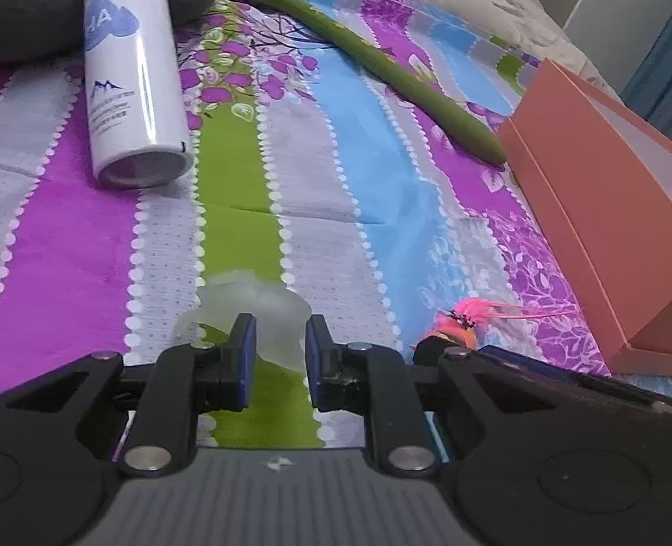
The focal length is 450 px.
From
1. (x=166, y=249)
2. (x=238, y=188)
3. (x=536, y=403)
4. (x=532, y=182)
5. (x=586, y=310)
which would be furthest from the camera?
(x=532, y=182)

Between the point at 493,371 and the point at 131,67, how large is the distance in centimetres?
23.6

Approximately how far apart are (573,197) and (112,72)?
37.8cm

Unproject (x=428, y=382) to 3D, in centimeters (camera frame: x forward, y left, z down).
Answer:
(9.6, -2.1, 2.4)

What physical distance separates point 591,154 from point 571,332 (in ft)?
0.533

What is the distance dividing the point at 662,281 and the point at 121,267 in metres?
0.341

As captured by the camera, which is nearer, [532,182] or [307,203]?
[307,203]

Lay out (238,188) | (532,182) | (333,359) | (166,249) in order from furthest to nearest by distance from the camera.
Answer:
(532,182) → (238,188) → (166,249) → (333,359)

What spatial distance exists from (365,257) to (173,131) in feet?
0.448

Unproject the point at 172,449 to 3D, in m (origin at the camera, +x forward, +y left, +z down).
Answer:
(0.061, 0.024, 0.028)

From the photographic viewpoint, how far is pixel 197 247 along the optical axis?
0.747ft

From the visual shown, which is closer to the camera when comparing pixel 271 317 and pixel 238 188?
pixel 271 317

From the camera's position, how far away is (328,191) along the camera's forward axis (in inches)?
11.99

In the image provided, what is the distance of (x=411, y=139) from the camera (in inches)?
15.45

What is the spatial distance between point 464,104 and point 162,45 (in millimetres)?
376

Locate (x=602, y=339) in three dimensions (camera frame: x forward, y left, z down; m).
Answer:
(0.297, -0.206, 0.056)

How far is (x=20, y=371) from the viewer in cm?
14.7

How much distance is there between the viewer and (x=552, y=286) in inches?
12.54

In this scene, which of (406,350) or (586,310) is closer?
(406,350)

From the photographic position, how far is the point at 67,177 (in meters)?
0.220

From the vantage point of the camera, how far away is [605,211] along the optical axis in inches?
12.58

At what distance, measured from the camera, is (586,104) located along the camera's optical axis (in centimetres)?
34.8

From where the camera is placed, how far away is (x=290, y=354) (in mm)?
166
